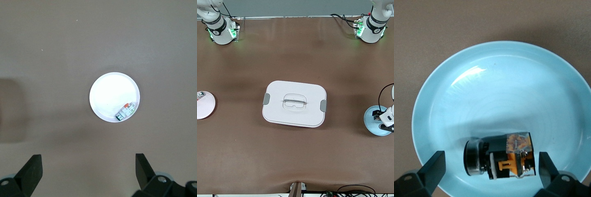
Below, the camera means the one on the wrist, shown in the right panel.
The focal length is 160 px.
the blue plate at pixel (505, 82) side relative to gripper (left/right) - Right.
